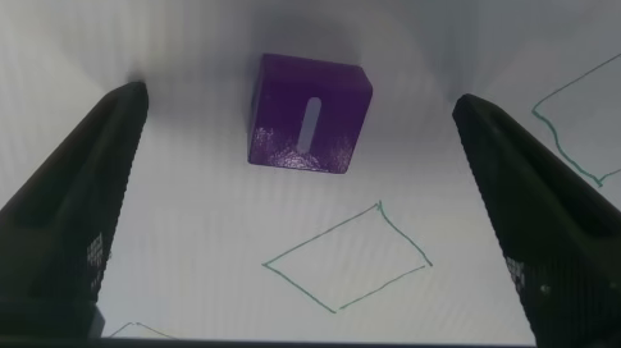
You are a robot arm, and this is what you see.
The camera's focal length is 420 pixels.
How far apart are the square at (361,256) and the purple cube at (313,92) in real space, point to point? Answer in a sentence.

Going straight from the square at (361,256) to the purple cube at (313,92) covers 3.4 in.

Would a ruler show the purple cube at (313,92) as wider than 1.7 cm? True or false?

True

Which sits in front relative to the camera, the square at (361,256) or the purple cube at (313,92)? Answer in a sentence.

Weighing the square at (361,256) against the purple cube at (313,92) for camera distance, the nearer is the purple cube.

